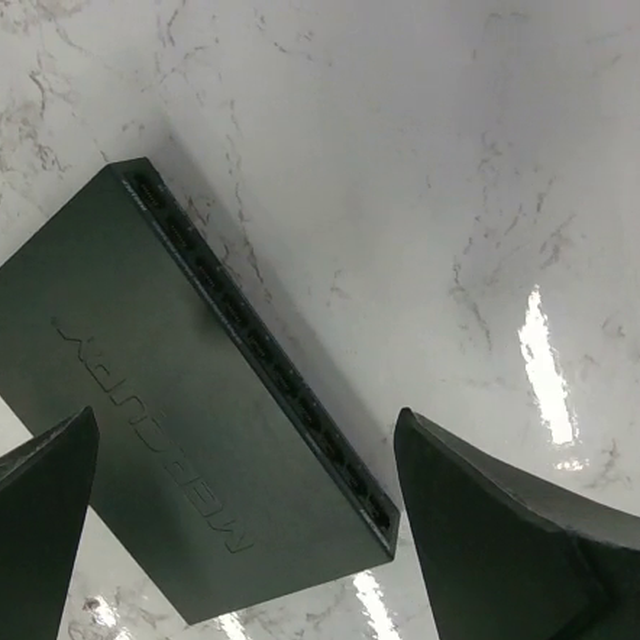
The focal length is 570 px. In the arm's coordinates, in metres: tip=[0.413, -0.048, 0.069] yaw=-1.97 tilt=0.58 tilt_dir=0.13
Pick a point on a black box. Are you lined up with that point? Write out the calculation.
Black box: pixel (232, 488)
Where the gripper would land: (282, 371)
Offset right in the picture ≈ -0.017 m
Offset up in the picture ≈ -0.045 m
Picture right, in the arm's axes = (cos(yaw), sin(yaw)) = (cos(-1.97), sin(-1.97)) = (-0.389, -0.921)
Picture up, in the arm's axes = (-sin(yaw), cos(yaw)) = (0.921, -0.389)
Move = offset right × picture right + offset up × picture up = -0.017 × (-0.389, -0.921) + (-0.045) × (0.921, -0.389) = (-0.035, 0.033) m
New position = tip + move = (0.413, -0.048) + (-0.035, 0.033) = (0.378, -0.015) m
Length of the move = √((-0.035)² + 0.033²) = 0.048 m
Lined up (within 0.02 m)? 0.048 ≥ 0.02, so no
